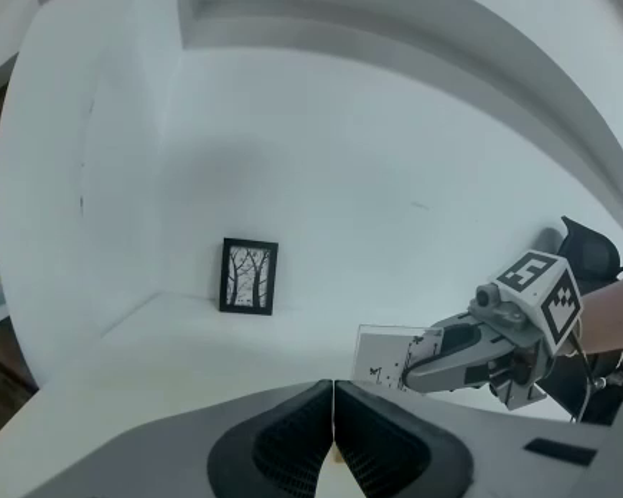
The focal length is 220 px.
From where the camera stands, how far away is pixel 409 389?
0.167m

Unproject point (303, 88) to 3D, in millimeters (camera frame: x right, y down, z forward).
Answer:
(-21, -331, 400)

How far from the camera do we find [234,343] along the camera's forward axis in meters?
0.336

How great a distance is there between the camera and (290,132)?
16.40 inches

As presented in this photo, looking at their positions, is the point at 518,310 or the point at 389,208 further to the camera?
the point at 389,208

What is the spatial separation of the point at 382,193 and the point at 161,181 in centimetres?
47.1

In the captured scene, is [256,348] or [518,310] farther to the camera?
[256,348]

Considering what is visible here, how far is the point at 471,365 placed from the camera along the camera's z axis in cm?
14.0

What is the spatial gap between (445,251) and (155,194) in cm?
67.2

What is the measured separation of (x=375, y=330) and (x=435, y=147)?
45.8cm

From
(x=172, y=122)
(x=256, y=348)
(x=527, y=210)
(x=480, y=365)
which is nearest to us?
(x=480, y=365)

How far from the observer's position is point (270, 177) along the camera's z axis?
1.414 ft

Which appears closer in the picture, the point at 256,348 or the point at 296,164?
the point at 256,348

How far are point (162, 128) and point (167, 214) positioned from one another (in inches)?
7.21

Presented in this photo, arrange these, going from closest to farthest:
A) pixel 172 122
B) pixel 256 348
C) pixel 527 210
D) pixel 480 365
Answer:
pixel 480 365
pixel 256 348
pixel 172 122
pixel 527 210

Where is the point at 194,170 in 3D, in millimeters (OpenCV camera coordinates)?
(-242, -166, 419)

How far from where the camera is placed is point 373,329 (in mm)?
173

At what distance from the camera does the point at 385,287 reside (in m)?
0.482

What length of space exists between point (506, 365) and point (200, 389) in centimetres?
34.4

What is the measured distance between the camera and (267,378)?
0.896 ft

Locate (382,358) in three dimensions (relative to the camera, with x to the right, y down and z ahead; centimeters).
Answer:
(6.3, 9.7, 17.2)

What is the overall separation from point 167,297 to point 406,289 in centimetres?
55.7

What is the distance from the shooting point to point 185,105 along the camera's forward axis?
393 millimetres
